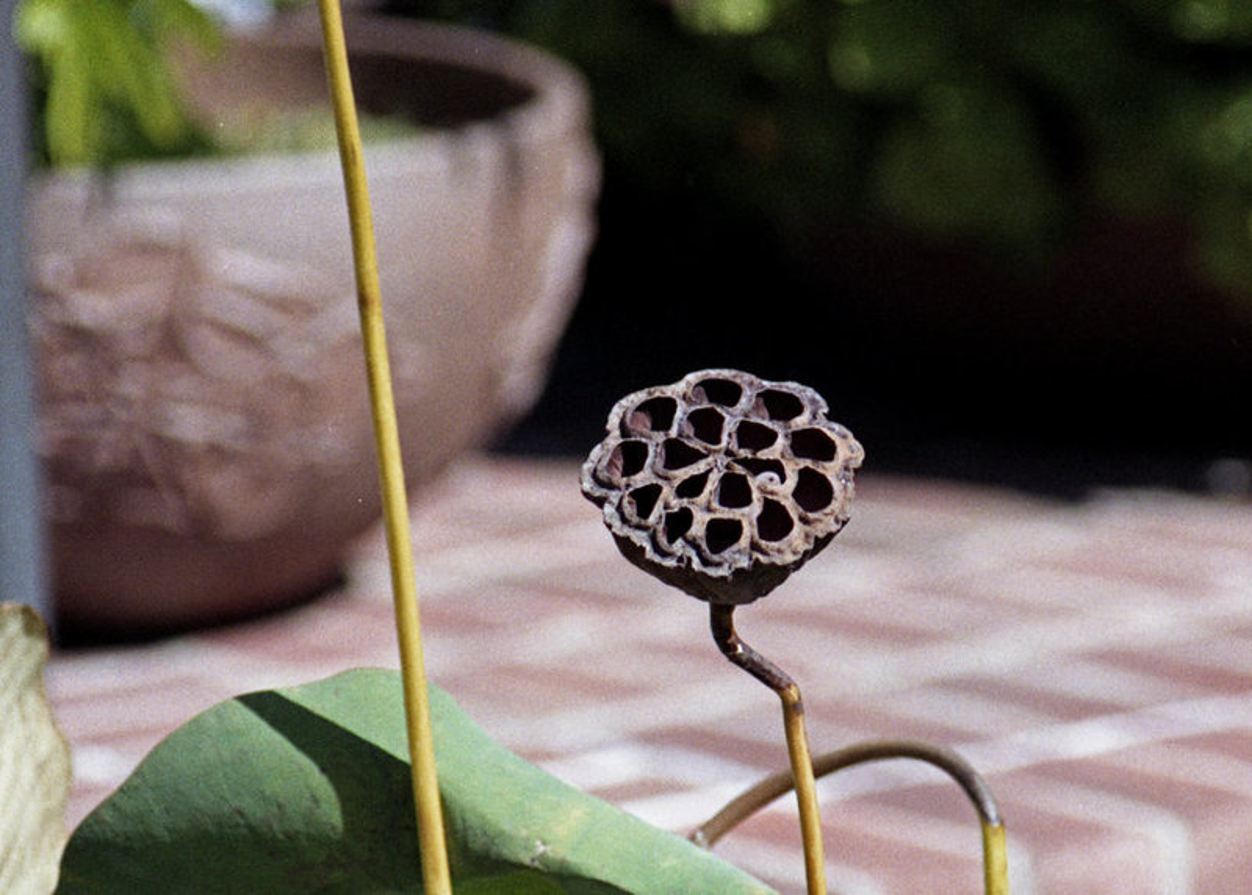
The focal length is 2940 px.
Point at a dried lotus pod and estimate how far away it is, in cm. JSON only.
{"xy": [723, 482], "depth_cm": 101.3}
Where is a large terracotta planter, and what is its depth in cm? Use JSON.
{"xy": [274, 319], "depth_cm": 205.8}
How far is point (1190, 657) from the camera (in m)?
2.11
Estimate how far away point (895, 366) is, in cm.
298.1
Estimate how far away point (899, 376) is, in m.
2.99
